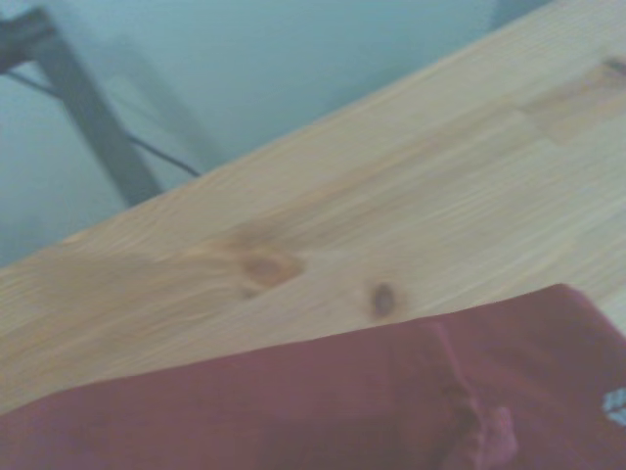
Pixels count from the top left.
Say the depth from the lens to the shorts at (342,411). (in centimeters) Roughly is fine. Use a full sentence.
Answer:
In this image, the depth of the shorts at (342,411) is roughly 25 centimeters.
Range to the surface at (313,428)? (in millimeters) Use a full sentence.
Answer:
Looking through the camera, the surface at (313,428) is about 248 millimeters away.
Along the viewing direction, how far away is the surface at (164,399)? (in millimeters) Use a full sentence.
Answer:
In this image, the depth of the surface at (164,399) is roughly 264 millimeters.
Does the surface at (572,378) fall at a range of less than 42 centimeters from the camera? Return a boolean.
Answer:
True
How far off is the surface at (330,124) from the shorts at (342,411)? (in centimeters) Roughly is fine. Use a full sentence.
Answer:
The 3D distance between the shorts at (342,411) and the surface at (330,124) comes to 16 centimeters.
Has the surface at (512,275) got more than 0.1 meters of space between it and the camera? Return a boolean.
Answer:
True
